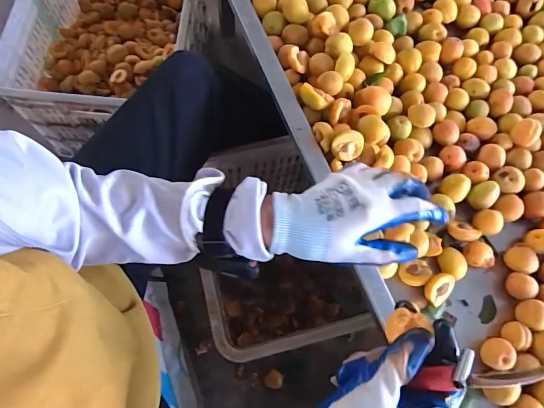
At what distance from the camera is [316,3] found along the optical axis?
0.625m

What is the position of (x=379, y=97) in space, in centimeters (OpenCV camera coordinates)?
(15.5, -15.4, 54.7)

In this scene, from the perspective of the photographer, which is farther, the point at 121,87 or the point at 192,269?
the point at 192,269

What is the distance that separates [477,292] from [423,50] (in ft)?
1.247

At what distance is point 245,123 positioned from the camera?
0.692 meters

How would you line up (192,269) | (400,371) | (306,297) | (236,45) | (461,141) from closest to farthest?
(400,371) → (461,141) → (306,297) → (192,269) → (236,45)

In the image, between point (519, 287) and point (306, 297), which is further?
point (306, 297)

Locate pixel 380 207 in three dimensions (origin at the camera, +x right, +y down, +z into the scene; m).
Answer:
(0.101, 0.004, 0.352)

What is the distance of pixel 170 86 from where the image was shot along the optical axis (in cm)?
50.2

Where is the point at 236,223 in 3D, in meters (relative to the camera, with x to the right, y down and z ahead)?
(-0.033, 0.018, 0.349)

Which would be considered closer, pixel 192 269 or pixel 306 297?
pixel 306 297

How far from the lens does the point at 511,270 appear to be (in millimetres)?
506

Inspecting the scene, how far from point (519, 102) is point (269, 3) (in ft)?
1.391

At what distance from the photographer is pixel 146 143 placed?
0.533 meters

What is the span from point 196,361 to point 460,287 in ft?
1.864

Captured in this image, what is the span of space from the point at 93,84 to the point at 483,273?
822mm

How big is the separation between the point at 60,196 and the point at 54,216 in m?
0.018

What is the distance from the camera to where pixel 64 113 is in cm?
78.2

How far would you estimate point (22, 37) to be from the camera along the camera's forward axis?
0.762 metres

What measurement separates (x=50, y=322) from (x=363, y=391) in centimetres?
23.8

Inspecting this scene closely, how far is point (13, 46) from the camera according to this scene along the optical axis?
750 mm

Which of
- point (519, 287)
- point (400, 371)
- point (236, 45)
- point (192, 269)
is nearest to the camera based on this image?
point (400, 371)

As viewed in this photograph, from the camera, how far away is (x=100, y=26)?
91.3 centimetres
